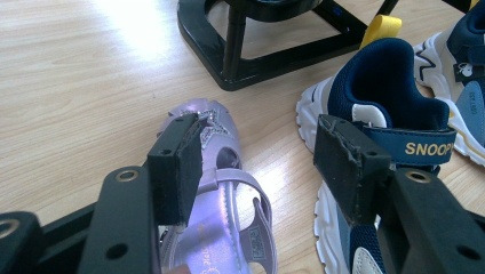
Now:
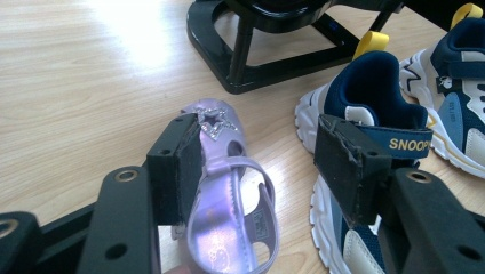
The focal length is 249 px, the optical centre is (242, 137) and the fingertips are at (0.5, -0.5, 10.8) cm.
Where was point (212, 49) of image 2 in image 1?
[205, 42]
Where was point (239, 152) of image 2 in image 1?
[234, 158]
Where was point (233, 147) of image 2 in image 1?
[227, 153]
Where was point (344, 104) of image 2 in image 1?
[351, 101]
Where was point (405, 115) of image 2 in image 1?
[423, 114]
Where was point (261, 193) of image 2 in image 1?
[256, 209]
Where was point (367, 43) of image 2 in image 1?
[377, 30]
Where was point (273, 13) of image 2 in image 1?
out of view
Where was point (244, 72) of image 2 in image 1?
[238, 66]
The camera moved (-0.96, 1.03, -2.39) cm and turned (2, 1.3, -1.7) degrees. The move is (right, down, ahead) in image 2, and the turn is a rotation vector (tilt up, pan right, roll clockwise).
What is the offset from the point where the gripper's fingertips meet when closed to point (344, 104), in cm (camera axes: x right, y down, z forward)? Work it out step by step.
Match in image 1: (351, 101)
Lens distortion: small
Without the rotation = (351, 101) rotated by (-2, -1.3, 1.7) degrees = (345, 113)
Disparity in y = 113 - 104 = 9 px, too small to triangulate
Depth by eye ≈ 20.6 cm
Right of the camera = (x - centre x) · depth / focal length = (344 - 242) · 20.6 / 249 = 8.4 cm
Down from the camera = (y - centre y) · depth / focal length = (104 - 137) · 20.6 / 249 = -2.7 cm
Offset = (right, down, depth) - fingertips = (8.4, -2.7, 20.6) - (0.5, -0.5, 10.8) = (7.9, -2.2, 9.8) cm
Between the fingers? no
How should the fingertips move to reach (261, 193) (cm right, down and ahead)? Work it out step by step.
Match in image 1: (256, 209)
Lens distortion: small
Without the rotation = (256, 209) rotated by (-2, -1.3, 1.7) degrees = (248, 219)
Disparity in y = 219 - 193 = 26 px
Pixels from centre = 219 - 137 = 82 px
Depth = (focal length · move down - pixels from centre · move ahead) / disparity = (249 · 1.03 - 82 · (-2.39)) / 26 = (256.47 - (-195.98)) / 26 = 452.45 / 26 = 17.4 cm
Right of the camera = (x - centre x) · depth / focal length = (261 - 242) · 17.4 / 249 = 1.3 cm
Down from the camera = (y - centre y) · depth / focal length = (193 - 137) · 17.4 / 249 = 3.9 cm
Offset = (right, down, depth) - fingertips = (1.3, 3.9, 17.4) - (0.5, -0.5, 10.8) = (0.8, 4.4, 6.6) cm
Between the fingers? no
